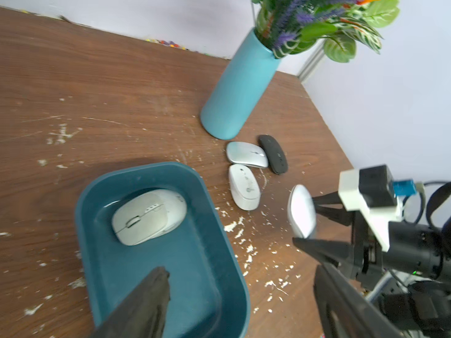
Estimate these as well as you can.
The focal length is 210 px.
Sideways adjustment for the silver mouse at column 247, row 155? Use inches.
right 0.8 inches
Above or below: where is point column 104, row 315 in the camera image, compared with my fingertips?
below
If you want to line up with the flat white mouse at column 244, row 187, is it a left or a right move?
right
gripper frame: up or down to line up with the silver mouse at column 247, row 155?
down
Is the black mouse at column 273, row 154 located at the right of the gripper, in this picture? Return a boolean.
true
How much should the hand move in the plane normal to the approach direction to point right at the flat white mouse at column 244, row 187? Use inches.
right 0.5 inches, down 5.7 inches
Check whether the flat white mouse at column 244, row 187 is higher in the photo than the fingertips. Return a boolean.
true
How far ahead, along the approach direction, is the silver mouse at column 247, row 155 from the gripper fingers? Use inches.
14.2 inches
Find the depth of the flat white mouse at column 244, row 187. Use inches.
16.1 inches
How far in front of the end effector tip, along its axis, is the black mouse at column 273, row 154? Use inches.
15.8 inches
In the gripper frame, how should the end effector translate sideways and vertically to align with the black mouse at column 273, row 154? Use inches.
right 3.4 inches, down 5.3 inches
